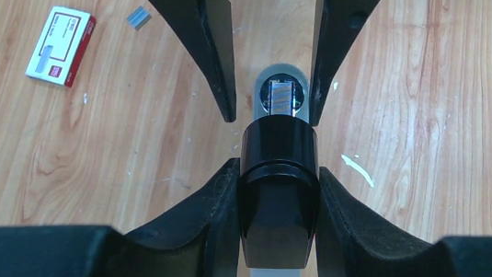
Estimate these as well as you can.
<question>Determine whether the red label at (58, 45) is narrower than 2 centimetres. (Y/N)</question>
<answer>N</answer>
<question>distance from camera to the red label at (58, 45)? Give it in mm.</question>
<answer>About 313 millimetres</answer>
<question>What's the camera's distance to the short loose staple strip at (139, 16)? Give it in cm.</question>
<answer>About 32.6 centimetres</answer>
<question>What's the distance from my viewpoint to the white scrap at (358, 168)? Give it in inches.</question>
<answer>About 11.2 inches</answer>
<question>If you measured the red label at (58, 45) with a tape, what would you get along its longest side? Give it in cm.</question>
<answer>About 6.8 centimetres</answer>
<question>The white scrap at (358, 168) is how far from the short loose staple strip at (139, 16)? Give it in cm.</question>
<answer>About 23.6 centimetres</answer>
